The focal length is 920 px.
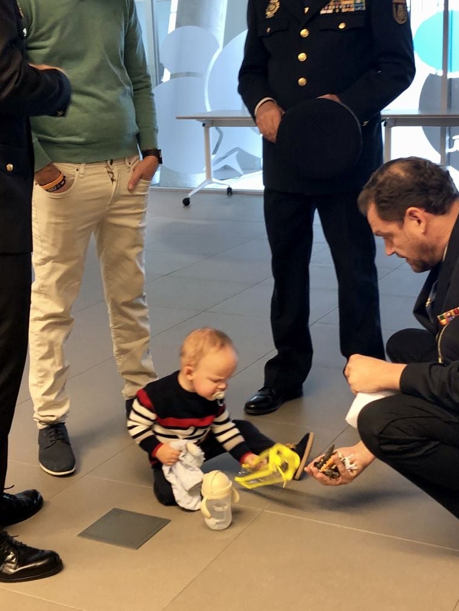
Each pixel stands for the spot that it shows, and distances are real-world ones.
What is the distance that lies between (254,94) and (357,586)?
1692mm

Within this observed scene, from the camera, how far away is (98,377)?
11.3 ft

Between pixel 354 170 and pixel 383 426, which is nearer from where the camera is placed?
pixel 383 426

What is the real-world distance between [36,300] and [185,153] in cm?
628

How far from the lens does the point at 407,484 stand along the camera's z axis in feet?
8.31

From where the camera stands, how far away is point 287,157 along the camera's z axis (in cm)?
292

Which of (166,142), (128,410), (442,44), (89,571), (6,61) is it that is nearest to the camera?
(6,61)

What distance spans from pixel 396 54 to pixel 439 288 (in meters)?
1.08

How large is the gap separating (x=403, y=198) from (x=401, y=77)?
40.0 inches

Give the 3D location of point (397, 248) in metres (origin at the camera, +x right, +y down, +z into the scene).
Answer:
(0.38, -0.13, 2.05)

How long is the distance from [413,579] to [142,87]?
162cm

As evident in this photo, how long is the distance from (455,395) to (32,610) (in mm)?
1018

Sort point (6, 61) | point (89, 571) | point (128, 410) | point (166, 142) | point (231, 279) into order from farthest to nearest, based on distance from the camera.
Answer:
point (166, 142), point (231, 279), point (128, 410), point (89, 571), point (6, 61)

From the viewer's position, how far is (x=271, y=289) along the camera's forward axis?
15.6ft

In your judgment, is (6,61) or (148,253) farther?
(148,253)

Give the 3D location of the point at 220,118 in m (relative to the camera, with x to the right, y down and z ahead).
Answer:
(-0.07, -1.49, 7.32)

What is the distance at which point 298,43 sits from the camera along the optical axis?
9.59 feet

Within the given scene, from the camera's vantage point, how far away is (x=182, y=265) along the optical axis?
531 cm

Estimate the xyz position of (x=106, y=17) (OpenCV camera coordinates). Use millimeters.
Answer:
(-344, -804, 2579)

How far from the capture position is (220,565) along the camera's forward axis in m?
2.14

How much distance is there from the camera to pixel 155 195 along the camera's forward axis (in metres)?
8.03

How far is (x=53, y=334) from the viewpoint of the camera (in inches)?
106
